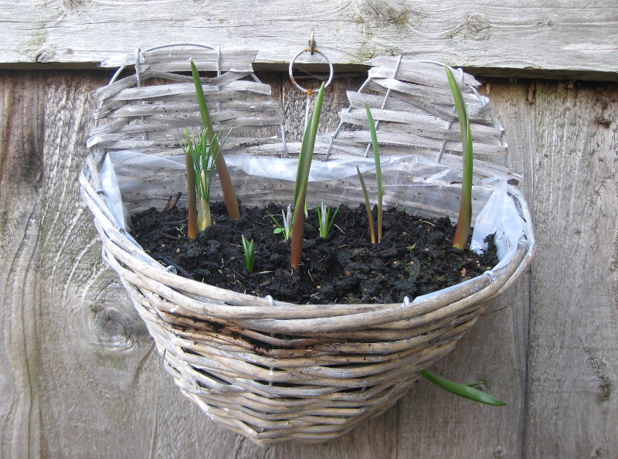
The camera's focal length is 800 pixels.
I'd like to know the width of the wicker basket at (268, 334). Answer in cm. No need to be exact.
29
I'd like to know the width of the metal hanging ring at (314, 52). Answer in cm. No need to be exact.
3
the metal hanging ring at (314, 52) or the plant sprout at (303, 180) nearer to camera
plant sprout
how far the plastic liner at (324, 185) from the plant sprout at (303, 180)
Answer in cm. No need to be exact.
15
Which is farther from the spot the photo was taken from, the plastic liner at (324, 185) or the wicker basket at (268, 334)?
plastic liner
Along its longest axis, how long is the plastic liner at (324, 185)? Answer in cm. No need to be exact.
36
